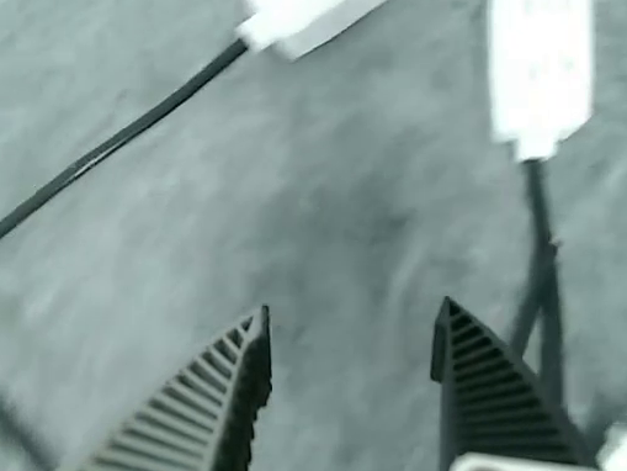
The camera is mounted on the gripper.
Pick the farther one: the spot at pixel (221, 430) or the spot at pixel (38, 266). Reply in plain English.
The spot at pixel (38, 266) lies farther out.

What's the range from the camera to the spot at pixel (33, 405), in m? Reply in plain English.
0.187 m from the camera.

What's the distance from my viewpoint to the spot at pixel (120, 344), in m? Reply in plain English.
Looks like 0.184 m.

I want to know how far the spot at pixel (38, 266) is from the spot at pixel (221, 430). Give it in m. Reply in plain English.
About 0.126 m apart.

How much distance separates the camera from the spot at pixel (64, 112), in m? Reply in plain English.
The camera is 0.194 m from the spot at pixel (64, 112).

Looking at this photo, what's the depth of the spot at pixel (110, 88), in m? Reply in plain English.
Depth: 0.194 m.

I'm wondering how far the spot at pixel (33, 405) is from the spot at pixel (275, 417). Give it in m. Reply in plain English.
It comes to 0.080 m.

